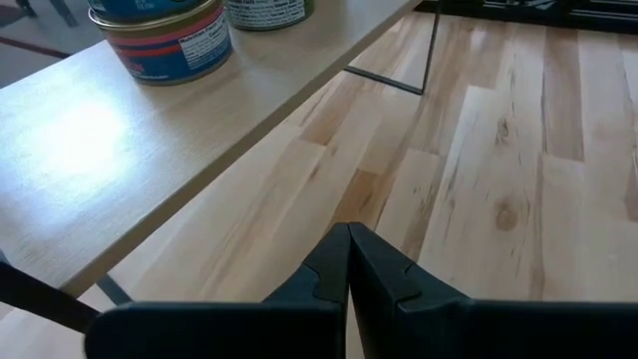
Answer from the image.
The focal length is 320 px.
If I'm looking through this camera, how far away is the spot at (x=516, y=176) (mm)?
Depth: 333 millimeters.

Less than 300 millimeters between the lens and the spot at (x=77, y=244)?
Yes.

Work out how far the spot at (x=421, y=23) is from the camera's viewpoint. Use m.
0.557 meters or so.

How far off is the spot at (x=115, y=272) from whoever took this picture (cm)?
The camera is 30.0 centimeters from the spot at (x=115, y=272).

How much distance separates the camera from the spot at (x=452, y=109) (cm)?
That's 40.7 centimeters.

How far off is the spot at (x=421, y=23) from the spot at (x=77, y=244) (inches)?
It's about 23.1 inches.

